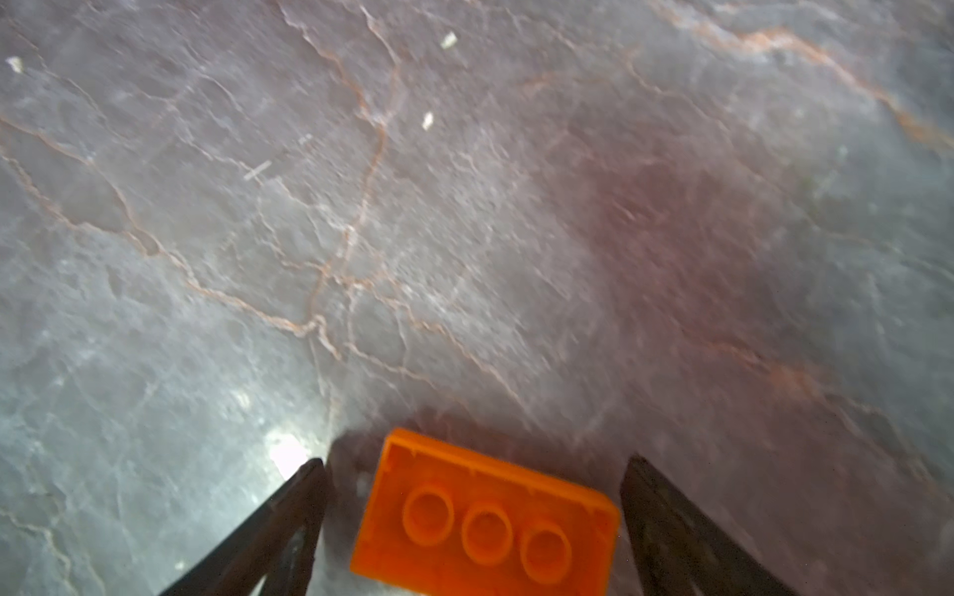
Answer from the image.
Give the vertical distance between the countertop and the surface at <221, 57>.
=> 0.0 inches
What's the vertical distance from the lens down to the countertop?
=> 4.2 inches
